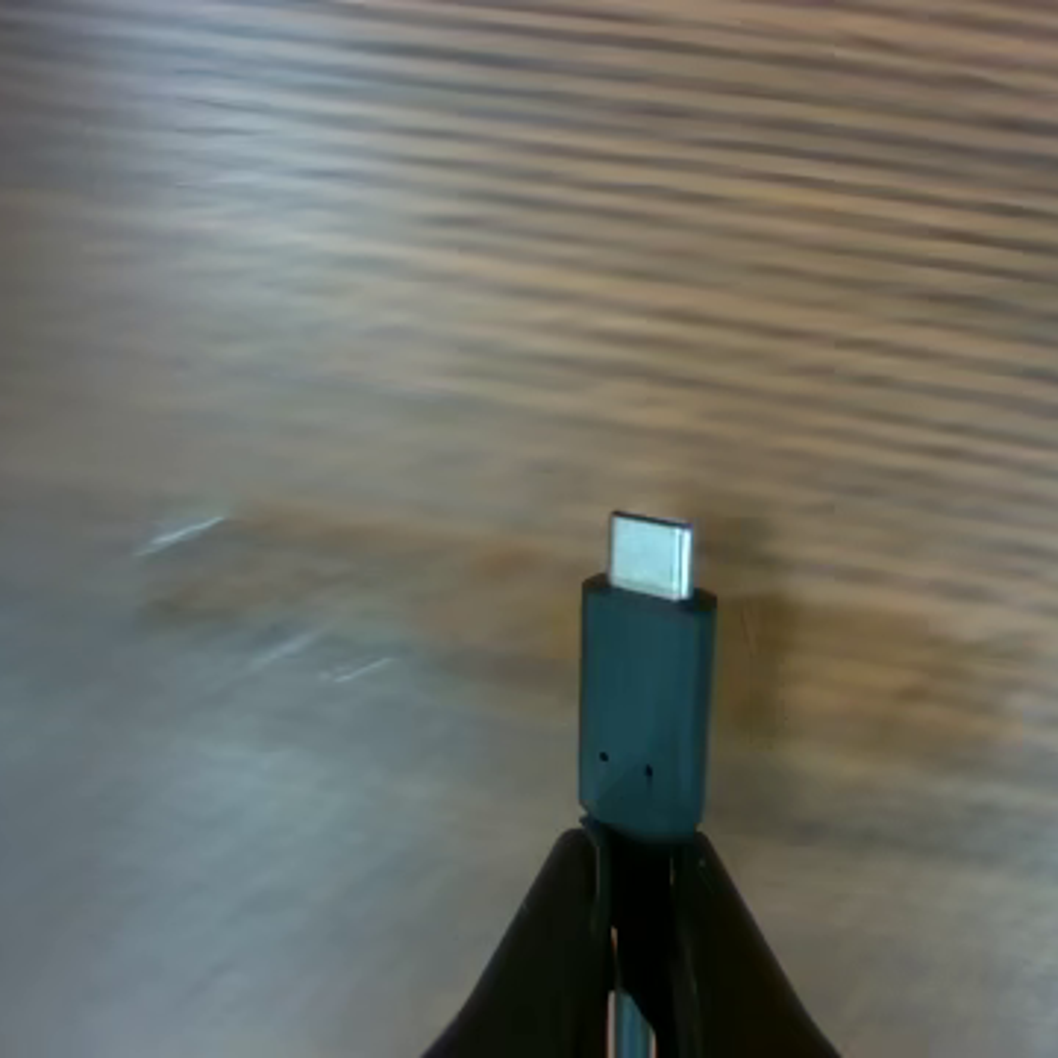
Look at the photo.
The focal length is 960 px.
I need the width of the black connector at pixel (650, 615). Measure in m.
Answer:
around 0.01 m
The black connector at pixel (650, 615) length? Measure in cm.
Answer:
around 3 cm
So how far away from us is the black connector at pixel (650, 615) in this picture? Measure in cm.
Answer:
around 8 cm
